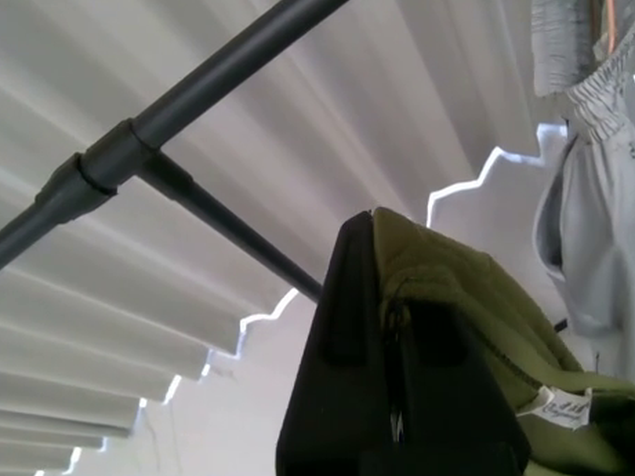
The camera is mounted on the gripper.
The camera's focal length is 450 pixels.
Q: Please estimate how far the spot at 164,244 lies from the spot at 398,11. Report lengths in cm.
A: approximately 79.7 centimeters
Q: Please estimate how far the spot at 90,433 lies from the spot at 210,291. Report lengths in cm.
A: approximately 74.7 centimeters
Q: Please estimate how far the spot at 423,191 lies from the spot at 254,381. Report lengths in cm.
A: approximately 84.3 centimeters
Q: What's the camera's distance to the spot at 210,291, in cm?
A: approximately 139.0 centimeters
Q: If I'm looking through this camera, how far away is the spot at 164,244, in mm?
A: approximately 1185 millimeters
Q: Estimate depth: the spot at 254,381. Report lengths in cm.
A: approximately 151.4 centimeters
